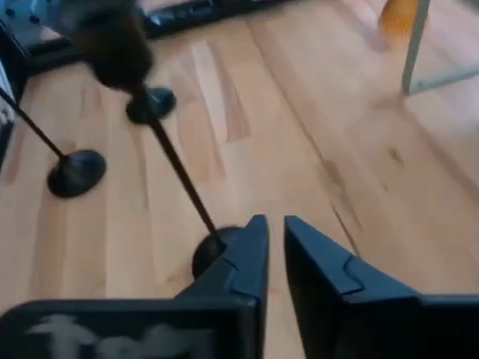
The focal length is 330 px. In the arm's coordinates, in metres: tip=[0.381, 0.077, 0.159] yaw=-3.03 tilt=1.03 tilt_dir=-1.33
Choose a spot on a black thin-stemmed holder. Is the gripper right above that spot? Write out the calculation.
Black thin-stemmed holder: at (78, 171)
Where the gripper would land: (310, 342)
Offset right in the image ≈ -0.237 m
Offset up in the image ≈ 0.180 m
Image right, in the arm's axes = (cos(yaw), sin(yaw)) = (cos(-3.03), sin(-3.03)) = (-0.994, -0.111)
Image up, in the arm's axes = (-sin(yaw), cos(yaw)) = (0.111, -0.994)
Move = offset right * image right + offset up * image up = -0.237 * (-0.994, -0.111) + 0.180 * (0.111, -0.994) = (0.256, -0.153) m
Target = tip + move = (0.381, 0.077) + (0.256, -0.153) = (0.637, -0.076) m
Length of the move = sqrt(0.256^2 + (-0.153)^2) = 0.298 m
Lined up (within 0.02 m)? 0.298 >= 0.02, so no
